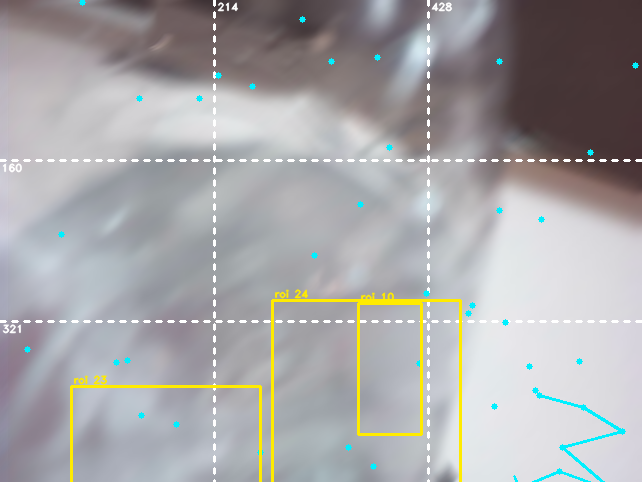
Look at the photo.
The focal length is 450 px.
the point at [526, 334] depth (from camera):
269 mm.
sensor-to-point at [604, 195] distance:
485 mm.
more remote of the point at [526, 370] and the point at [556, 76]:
The point at [556, 76].
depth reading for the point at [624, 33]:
448 mm.
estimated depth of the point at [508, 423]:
213 mm.
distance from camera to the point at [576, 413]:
229 mm.
